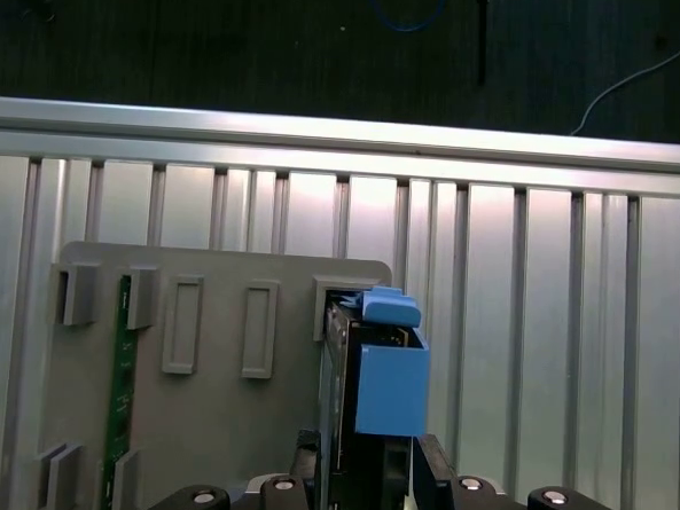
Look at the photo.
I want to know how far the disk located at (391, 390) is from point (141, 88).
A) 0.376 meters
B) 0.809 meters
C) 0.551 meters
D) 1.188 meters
D
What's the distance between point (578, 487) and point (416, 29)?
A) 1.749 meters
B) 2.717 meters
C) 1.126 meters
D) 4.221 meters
C
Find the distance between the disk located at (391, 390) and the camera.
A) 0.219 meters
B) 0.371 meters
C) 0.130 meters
C
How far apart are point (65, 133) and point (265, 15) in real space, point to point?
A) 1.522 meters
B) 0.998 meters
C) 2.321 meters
B
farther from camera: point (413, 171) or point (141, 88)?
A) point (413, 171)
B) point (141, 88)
B
